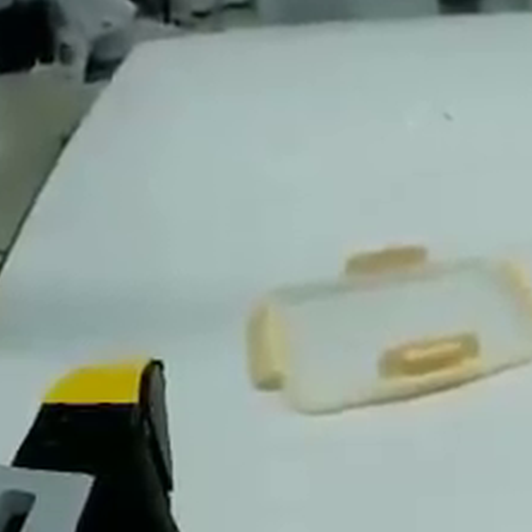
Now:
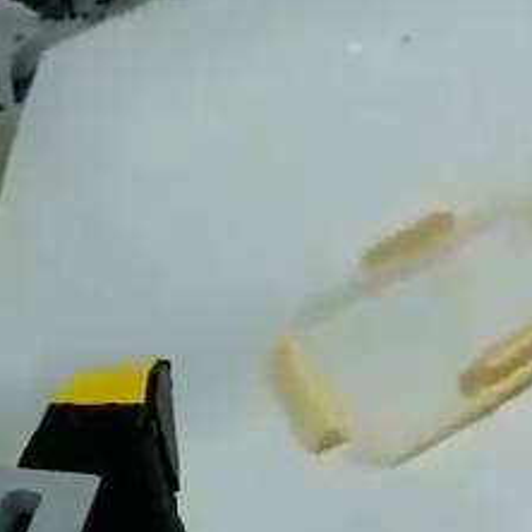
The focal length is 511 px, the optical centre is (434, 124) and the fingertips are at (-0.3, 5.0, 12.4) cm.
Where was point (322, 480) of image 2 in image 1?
[254, 409]
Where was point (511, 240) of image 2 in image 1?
[467, 286]
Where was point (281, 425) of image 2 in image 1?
[240, 363]
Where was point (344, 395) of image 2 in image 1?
[293, 355]
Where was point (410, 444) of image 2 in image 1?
[333, 403]
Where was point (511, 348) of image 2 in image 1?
[428, 350]
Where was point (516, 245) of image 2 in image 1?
[470, 290]
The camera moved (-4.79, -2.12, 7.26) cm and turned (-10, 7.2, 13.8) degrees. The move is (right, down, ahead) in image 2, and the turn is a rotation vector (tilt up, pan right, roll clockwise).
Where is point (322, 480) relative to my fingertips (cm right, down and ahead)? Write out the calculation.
Match in image 1: (254, 409)
Lens distortion: too large to triangulate
Depth ≈ 19.2 cm
Right of the camera ≈ -5.3 cm
Down from the camera ≈ 16.7 cm
From the fingertips = (right, down, depth) − fingertips = (-5.3, 16.7, 19.2) − (-0.3, 5.0, 12.4) = (-5.0, 11.7, 6.8) cm
Would the fingertips close on that exact spot? no
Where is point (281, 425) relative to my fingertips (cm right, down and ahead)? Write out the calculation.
Match in image 1: (240, 363)
Lens distortion: significant, but it mostly cancels in the depth
Corrected for the turn = (240, 363) rotated by (10, -7.2, -13.8) degrees = (232, 316)
Shift in y = 316 − 425 = -109 px
Pixels from centre = 316 − 124 = 192 px
Depth = (focal length × move down − pixels from centre × move ahead) ÷ shift = (511 × (-2.12) − 192 × 7.26) ÷ (-109) = (-1083.32 − 1393.92) ÷ (-109) = -2477.24 ÷ (-109) = 22.7 cm
Right of the camera ≈ -8.1 cm
Down from the camera ≈ 15.9 cm
From the fingertips = (right, down, depth) − fingertips = (-8.1, 15.9, 22.7) − (-0.3, 5.0, 12.4) = (-7.8, 10.9, 10.3) cm
Would the fingertips close on that exact spot? no
